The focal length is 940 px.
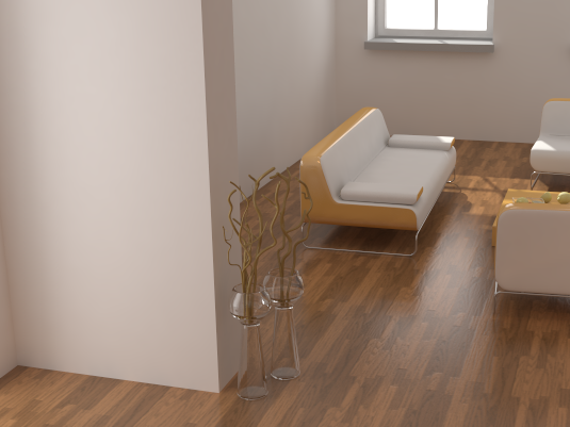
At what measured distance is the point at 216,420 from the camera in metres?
4.32

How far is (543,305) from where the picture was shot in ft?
18.1

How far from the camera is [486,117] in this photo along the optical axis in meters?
9.71

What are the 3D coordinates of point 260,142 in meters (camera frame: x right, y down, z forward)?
(-0.21, -0.61, 8.08)

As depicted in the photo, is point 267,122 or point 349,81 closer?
point 267,122

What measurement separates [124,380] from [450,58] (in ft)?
19.9

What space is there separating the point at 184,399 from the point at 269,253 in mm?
2118

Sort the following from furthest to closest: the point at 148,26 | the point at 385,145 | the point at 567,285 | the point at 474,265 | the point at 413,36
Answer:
the point at 413,36
the point at 385,145
the point at 474,265
the point at 567,285
the point at 148,26

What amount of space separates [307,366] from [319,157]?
2.01 meters

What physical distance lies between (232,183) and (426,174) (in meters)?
3.24

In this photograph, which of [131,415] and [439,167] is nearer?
[131,415]

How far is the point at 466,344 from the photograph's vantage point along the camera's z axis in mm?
5023

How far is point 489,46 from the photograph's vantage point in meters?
9.42

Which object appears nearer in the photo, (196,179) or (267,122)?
(196,179)

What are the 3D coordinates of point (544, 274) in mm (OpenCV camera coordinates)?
(1446, 338, 5206)

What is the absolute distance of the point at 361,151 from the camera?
731cm

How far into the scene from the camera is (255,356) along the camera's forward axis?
4.45 metres

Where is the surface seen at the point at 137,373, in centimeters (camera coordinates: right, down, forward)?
(-72, 79, 469)

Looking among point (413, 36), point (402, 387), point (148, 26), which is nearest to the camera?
point (148, 26)

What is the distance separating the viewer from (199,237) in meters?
4.36

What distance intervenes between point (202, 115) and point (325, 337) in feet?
5.22

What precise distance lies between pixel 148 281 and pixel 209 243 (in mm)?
393

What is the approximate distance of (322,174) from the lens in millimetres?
6403
